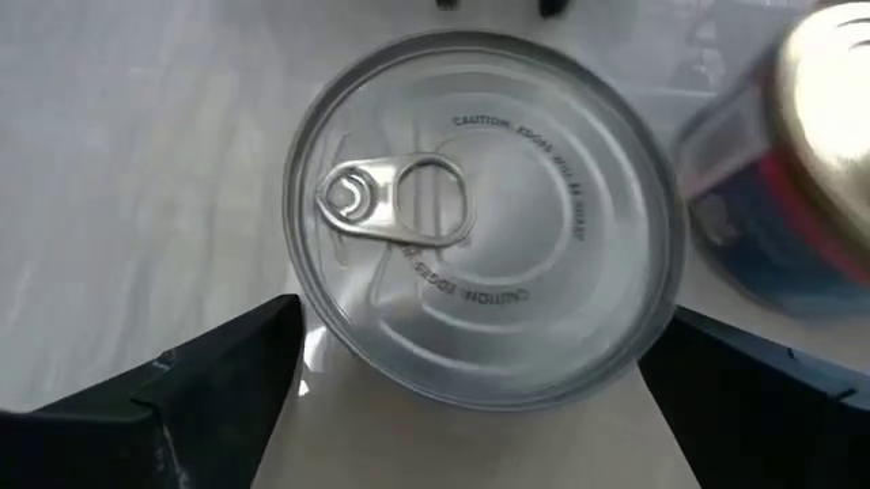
**Question:** Not the length, the width: how wide is the tin @ (x=484, y=228), in centimetres? Reply in plain English.
**Answer:** I'd say 8.0 centimeters.

